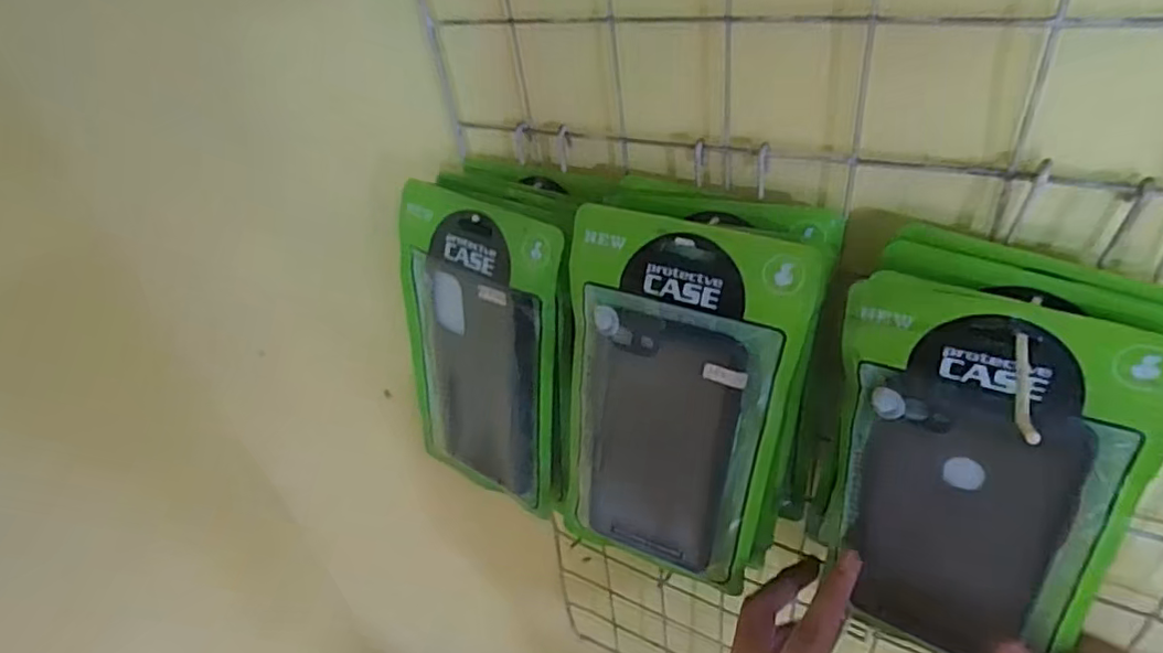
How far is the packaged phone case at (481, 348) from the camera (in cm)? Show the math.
Endpoints: (487, 200), (475, 481)
Physical span ≈ 17.2 cm
Apparent span = √((487 − 475)² + (481 − 200)²) = 281 px
Focal length ≈ 630 px
Depth = focal length × physical span / apparent span = 630 × 17.2 / 281 = 38.6 cm
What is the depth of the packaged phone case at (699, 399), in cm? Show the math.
Endpoints: (701, 205), (701, 581)
Physical span ≈ 19.3 cm
Apparent span = 581 − 205 = 376 px
Depth = focal length × physical span / apparent span = 630 × 19.3 / 376 = 32.3 cm
